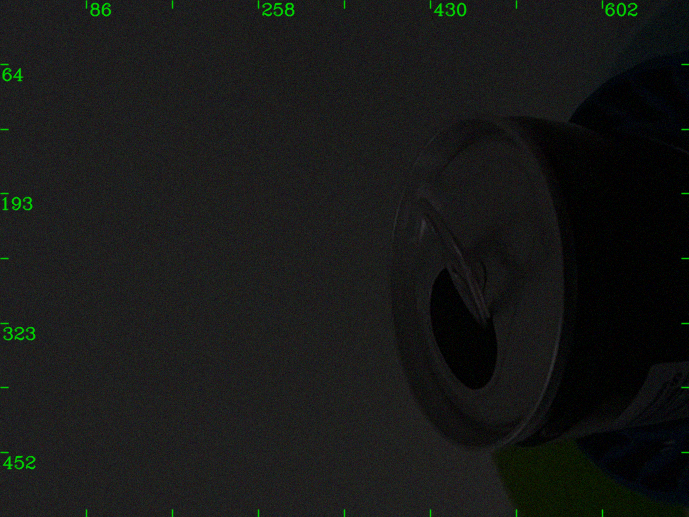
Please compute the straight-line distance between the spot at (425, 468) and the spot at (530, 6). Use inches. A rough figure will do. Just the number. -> 16
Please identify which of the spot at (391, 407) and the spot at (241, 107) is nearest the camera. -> spot at (241, 107)
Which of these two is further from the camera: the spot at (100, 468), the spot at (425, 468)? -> spot at (425, 468)
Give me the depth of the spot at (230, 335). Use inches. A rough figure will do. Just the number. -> 12
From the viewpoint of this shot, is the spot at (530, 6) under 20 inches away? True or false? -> True
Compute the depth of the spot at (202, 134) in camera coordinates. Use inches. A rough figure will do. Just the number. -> 9
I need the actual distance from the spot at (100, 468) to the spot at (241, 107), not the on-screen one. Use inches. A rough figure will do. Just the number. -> 10
